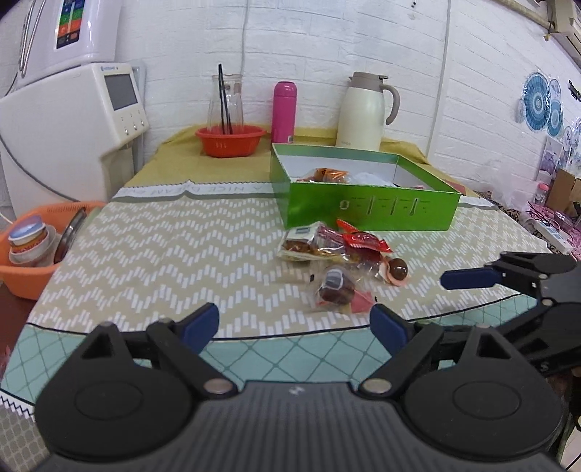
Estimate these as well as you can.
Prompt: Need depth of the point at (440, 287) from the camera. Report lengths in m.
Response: 0.284 m

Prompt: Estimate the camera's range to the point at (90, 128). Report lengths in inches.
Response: 17.1 in

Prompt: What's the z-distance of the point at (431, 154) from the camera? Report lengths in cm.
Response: 88.9 cm

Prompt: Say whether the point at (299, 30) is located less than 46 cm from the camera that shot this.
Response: no

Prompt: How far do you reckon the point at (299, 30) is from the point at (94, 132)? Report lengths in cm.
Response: 60.7 cm

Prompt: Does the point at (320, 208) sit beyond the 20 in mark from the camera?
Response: no

